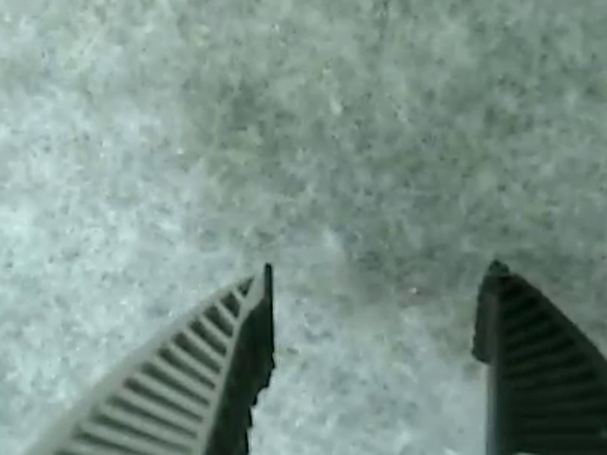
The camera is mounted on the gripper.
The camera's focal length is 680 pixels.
point (595, 101) depth: 10.2 cm
point (333, 2) z-depth: 10.2 cm
Distance (point (0, 449), point (41, 124)): 6.2 cm
point (91, 238) distance from viewpoint: 12.0 cm
camera-to-point (0, 449) distance: 13.4 cm
point (41, 124) depth from viewpoint: 11.5 cm
3D distance between point (303, 6) and point (91, 238): 5.4 cm
